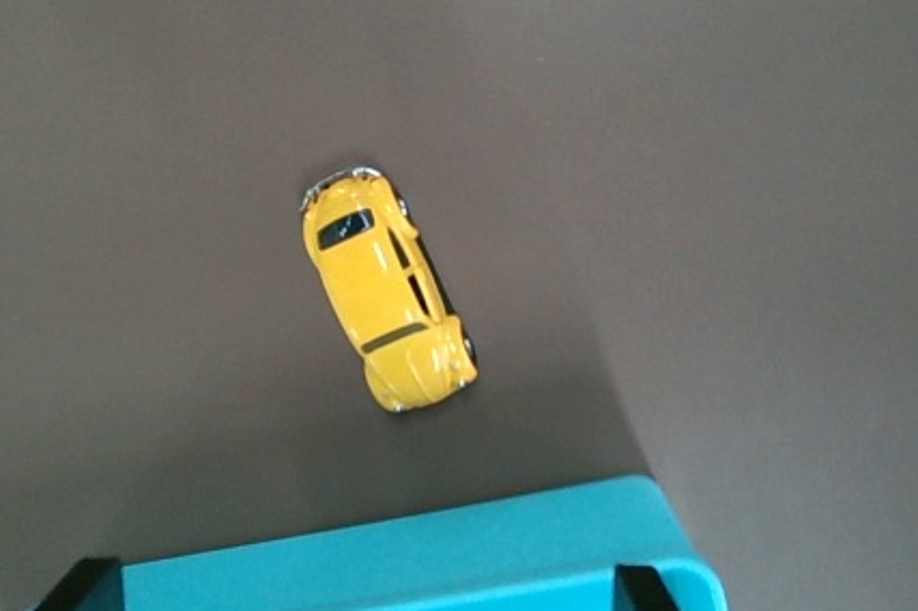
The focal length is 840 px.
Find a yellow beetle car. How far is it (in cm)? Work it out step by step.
Pixel: (366, 248)
Opposite edges: (331, 177), (437, 401)
Span in the image = √((437 − 331)² + (401 − 177)²) = 248 px
True span ≈ 10.8 cm
Distance = focal length × true span ÷ span in the image = 840 × 10.8 ÷ 248 = 36.6 cm
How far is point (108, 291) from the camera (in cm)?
40.0
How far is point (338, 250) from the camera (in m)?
0.350
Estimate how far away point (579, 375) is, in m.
0.377
